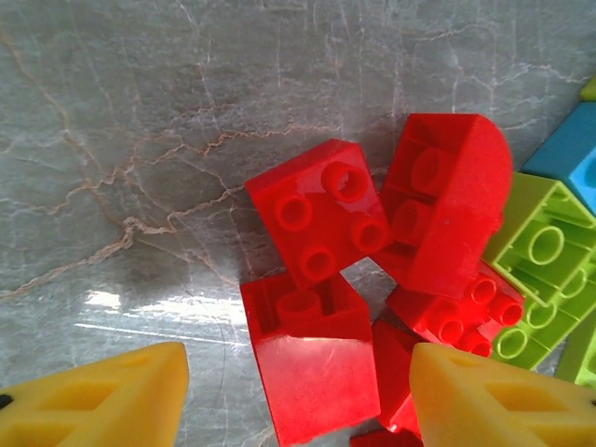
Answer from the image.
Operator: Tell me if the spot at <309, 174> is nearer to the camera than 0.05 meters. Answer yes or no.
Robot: no
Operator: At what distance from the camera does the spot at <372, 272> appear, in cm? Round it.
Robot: 13 centimeters
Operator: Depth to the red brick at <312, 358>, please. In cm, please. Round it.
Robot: 9 centimeters
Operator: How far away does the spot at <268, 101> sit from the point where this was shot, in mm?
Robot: 106 millimeters
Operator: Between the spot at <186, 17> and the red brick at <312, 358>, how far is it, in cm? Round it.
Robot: 9 centimeters
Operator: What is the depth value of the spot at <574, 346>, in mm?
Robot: 161 millimeters
